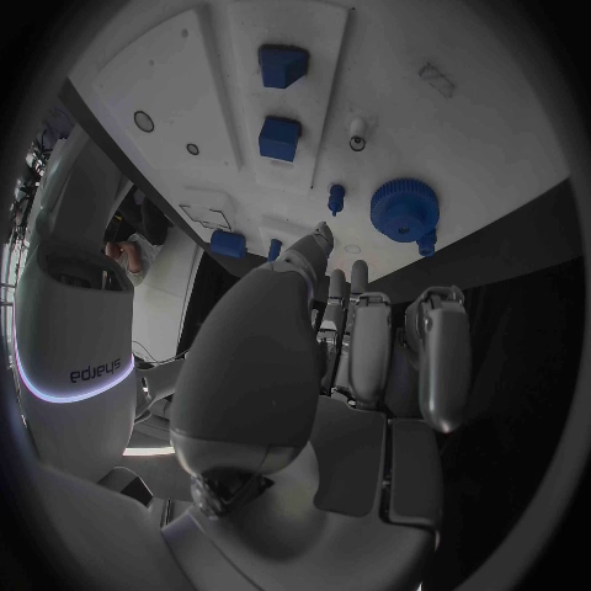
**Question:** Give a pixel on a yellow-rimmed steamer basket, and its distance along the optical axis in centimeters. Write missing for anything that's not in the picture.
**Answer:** missing

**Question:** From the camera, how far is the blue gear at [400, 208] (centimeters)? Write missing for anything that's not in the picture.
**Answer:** approximately 10.5 centimeters

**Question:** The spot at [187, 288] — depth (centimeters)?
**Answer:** approximately 133.1 centimeters

